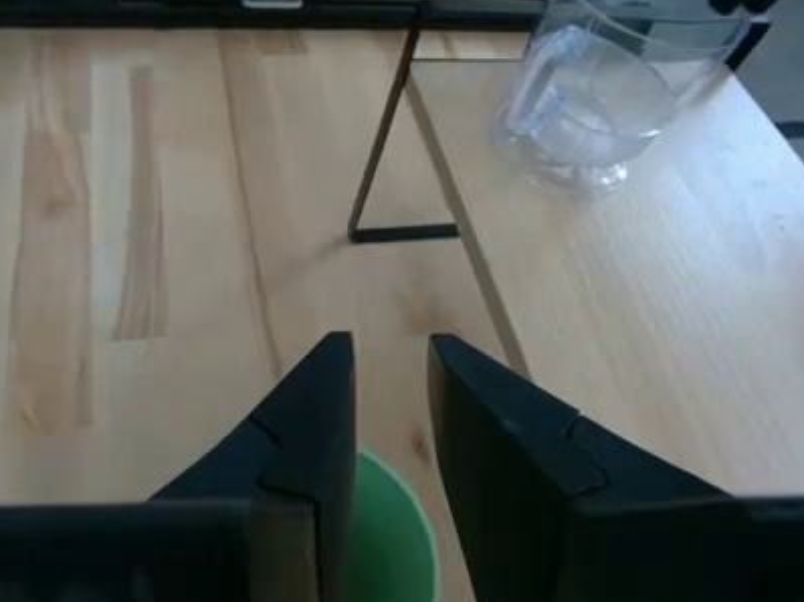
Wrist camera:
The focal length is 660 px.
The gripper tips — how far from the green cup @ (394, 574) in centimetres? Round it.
About 15 centimeters from the green cup @ (394, 574).
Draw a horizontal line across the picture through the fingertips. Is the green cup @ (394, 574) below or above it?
In the picture, the green cup @ (394, 574) is below the fingertips.
